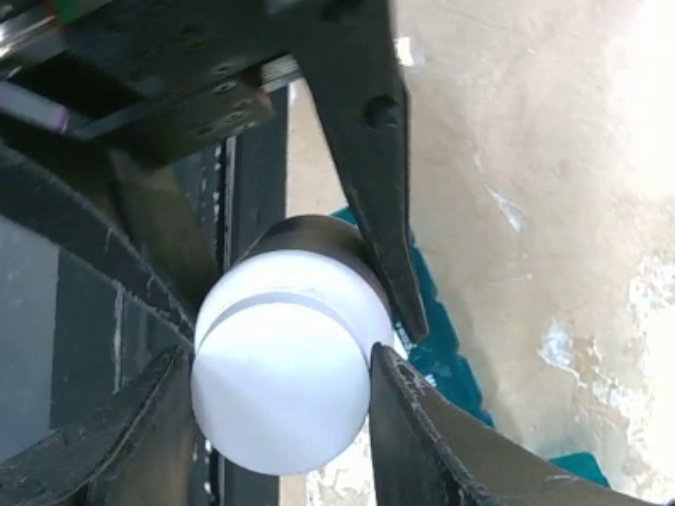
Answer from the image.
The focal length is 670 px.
How far into the scene is the surface at <550, 109>, counting from the camera?
[1] 64.8 cm
[2] 17.5 cm
[3] 124.9 cm
[4] 33.6 cm
4
How far into the scene is the surface at <17, 481>, counting from the camera?
[1] 7.1 cm
[2] 4.0 cm
[3] 2.3 cm
1
How far into the scene is the surface at <349, 158>, counting from the camera?
[1] 73.2 cm
[2] 33.8 cm
[3] 15.6 cm
3
How far into the scene is the surface at <391, 406>, counting from the camera?
[1] 20.1 cm
[2] 10.5 cm
2
How far into the scene is the surface at <313, 350>, counting from the camera?
[1] 1.5 cm
[2] 13.8 cm
[3] 6.6 cm
[4] 3.2 cm
2
How far into the scene is the surface at <330, 466>, counting from the camera?
[1] 21.8 cm
[2] 13.6 cm
[3] 35.0 cm
3
